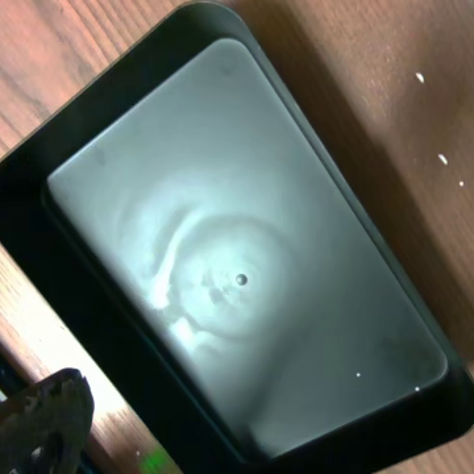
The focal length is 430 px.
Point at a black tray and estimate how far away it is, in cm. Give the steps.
Location: (265, 342)
Edges: (99, 363), (355, 199)
Size in the image = sqrt((355 - 99)**2 + (363 - 199)**2) = 304 px
Physical size ~ 18.7 cm
Distance = focal length * physical size / size in the image = 430 * 18.7 / 304 = 26.5 cm
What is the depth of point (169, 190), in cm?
26.7
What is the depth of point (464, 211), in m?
0.25
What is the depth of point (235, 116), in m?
0.25
